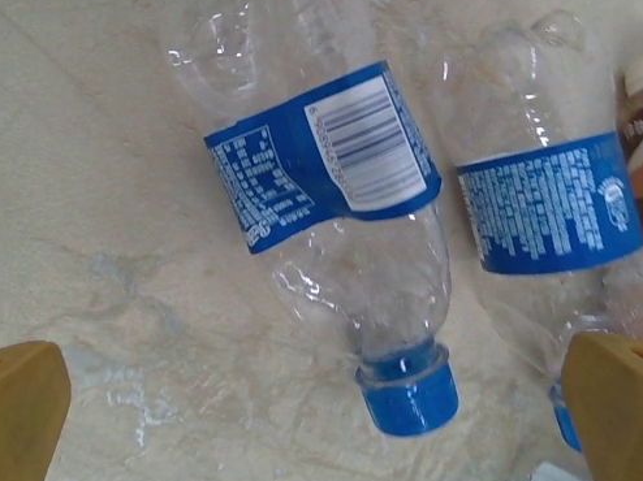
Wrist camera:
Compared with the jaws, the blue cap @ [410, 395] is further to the right in the image.
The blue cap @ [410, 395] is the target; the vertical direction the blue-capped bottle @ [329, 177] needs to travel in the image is down.
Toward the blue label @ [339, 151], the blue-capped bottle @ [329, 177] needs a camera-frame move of 0.2 cm right, 0.7 cm up and 0.3 cm back.
